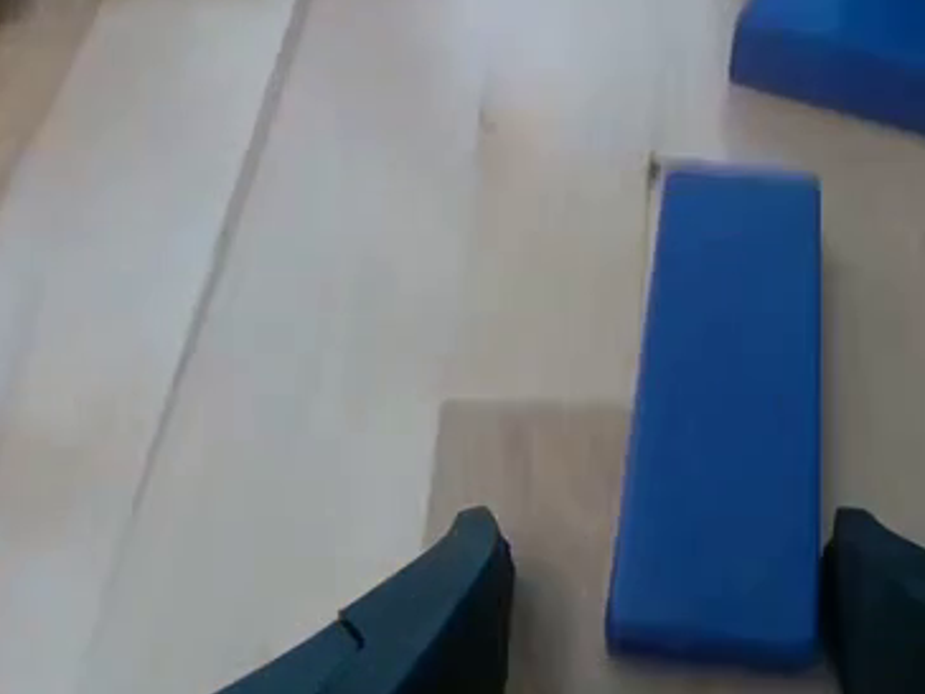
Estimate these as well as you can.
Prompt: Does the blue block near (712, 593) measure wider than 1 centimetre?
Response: Yes.

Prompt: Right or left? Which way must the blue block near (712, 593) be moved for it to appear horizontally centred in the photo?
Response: left

